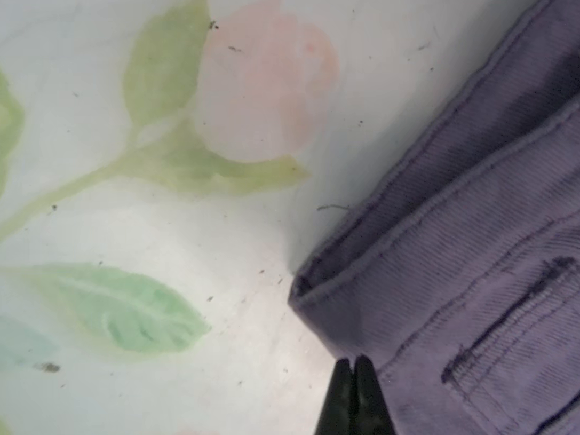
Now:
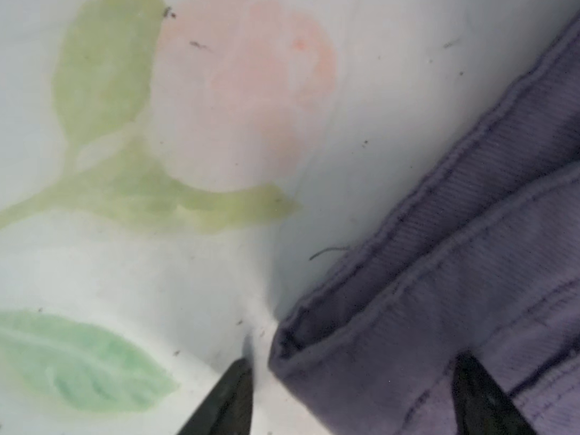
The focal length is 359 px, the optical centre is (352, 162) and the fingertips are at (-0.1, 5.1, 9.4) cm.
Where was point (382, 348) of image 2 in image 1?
[378, 282]
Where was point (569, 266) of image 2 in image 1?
[524, 221]
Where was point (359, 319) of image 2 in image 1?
[358, 263]
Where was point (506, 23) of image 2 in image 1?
[463, 31]
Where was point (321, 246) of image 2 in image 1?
[327, 203]
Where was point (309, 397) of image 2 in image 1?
[319, 326]
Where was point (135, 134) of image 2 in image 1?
[184, 117]
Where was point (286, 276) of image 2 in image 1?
[301, 231]
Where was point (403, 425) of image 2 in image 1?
[394, 358]
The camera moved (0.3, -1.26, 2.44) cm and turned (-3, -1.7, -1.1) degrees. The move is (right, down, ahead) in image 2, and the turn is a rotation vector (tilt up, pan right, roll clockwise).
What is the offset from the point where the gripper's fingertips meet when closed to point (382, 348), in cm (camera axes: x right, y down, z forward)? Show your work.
Match in image 1: (378, 282)
Lens distortion: small
Without the rotation = (378, 282) rotated by (3, 1.7, 1.1) degrees = (386, 262)
Shift in y = 262 - 348 = -86 px
Pixels from centre = 262 - 162 = 100 px
Depth = (focal length * move down - pixels from centre * move ahead) / shift = (359 * (-1.26) - 100 * 2.44) / (-86) = (-452.34 - 244) / (-86) = -696.34 / (-86) = 8.1 cm
Right of the camera: about 0.7 cm
Down from the camera: about 3.9 cm
Offset = (right, down, depth) - fingertips = (0.7, 3.9, 8.1) - (-0.1, 5.1, 9.4) = (0.8, -1.2, -1.3) cm
Between the fingers? maybe
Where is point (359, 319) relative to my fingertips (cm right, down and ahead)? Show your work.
Match in image 1: (358, 263)
Lens distortion: small
Without the rotation = (358, 263) rotated by (3, 1.7, 1.1) degrees = (367, 243)
Shift in y = 243 - 319 = -76 px
Pixels from centre = 243 - 162 = 81 px
Depth = (focal length * move down - pixels from centre * move ahead) / shift = (359 * (-1.26) - 81 * 2.44) / (-76) = (-452.34 - 197.64) / (-76) = -649.98 / (-76) = 8.6 cm
Right of the camera: about 0.2 cm
Down from the camera: about 3.5 cm
Offset = (right, down, depth) - fingertips = (0.2, 3.5, 8.6) - (-0.1, 5.1, 9.4) = (0.3, -1.6, -0.8) cm
Between the fingers? no
